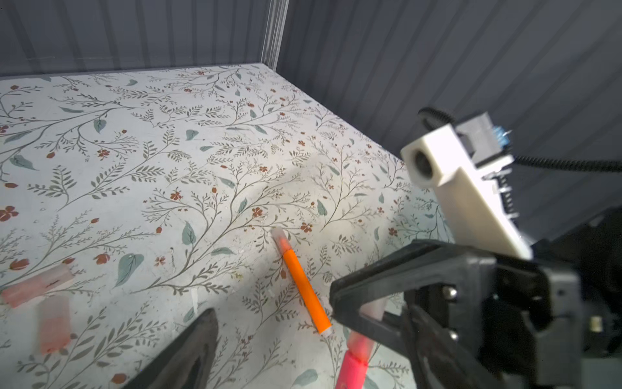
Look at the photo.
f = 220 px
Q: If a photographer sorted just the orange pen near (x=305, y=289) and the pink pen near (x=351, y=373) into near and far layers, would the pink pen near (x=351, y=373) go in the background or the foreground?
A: the foreground
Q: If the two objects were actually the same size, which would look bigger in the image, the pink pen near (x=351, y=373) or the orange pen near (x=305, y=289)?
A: the pink pen
